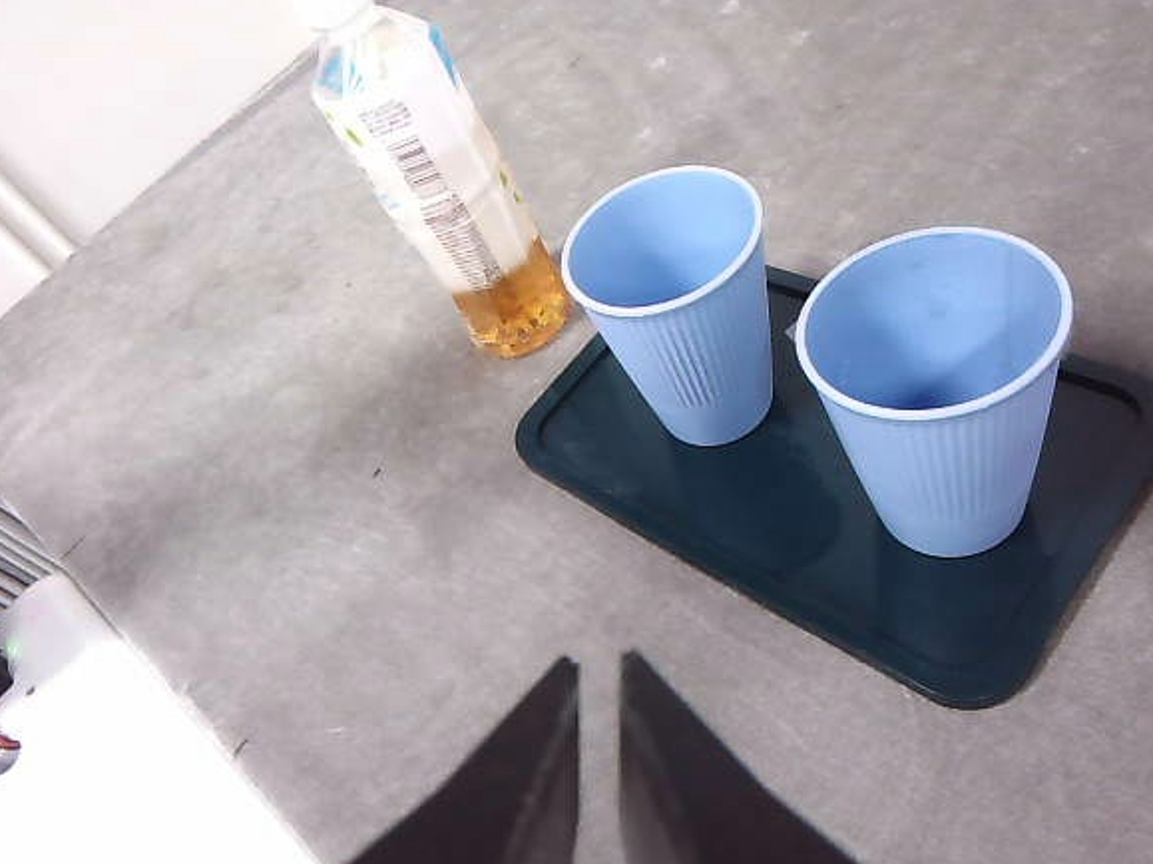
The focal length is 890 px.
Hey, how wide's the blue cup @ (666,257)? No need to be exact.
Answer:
Approx. 7 cm
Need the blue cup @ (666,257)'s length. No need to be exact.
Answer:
Approx. 12 cm
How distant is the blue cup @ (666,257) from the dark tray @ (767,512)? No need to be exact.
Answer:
Approx. 12 cm
